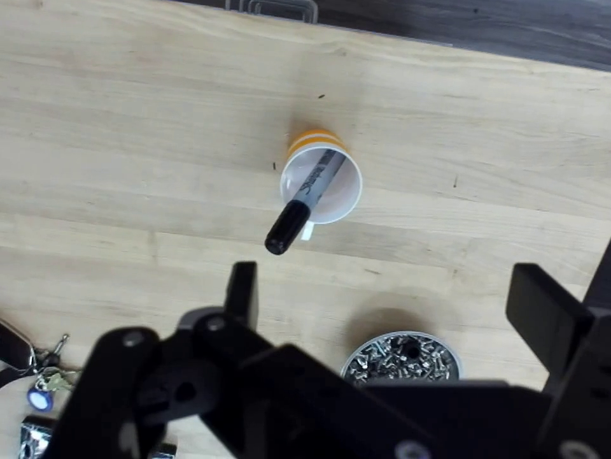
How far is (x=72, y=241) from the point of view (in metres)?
0.521

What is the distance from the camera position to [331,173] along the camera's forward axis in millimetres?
441

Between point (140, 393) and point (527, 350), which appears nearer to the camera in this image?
point (140, 393)

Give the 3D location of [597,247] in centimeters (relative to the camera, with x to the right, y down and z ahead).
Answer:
(33.4, 2.0, 54.0)

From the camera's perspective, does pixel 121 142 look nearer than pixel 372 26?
Yes

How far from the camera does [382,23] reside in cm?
128.1

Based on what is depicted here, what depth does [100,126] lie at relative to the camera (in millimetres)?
470

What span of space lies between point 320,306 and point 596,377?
479 mm

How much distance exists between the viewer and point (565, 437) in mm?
73

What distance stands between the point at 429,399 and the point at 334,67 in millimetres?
408

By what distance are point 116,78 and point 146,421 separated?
1.383 ft

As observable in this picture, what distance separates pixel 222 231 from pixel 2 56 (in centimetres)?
26.9

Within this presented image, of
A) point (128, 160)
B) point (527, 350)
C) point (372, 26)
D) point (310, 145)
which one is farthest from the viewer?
point (372, 26)

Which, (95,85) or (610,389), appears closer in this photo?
(610,389)

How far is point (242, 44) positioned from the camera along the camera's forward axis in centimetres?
44.3

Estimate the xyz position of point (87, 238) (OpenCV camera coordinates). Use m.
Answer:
(-0.244, 0.010, 0.519)

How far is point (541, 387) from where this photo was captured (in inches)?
24.62

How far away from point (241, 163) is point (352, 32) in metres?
0.168

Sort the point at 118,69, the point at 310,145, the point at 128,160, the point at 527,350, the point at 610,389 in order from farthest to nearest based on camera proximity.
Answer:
the point at 527,350 → the point at 128,160 → the point at 118,69 → the point at 310,145 → the point at 610,389

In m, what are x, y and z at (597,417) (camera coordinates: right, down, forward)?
(0.049, 0.031, 0.079)

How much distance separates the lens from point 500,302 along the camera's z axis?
22.37 inches

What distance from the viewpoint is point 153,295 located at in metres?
0.552

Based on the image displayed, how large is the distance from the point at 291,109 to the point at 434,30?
0.995 meters
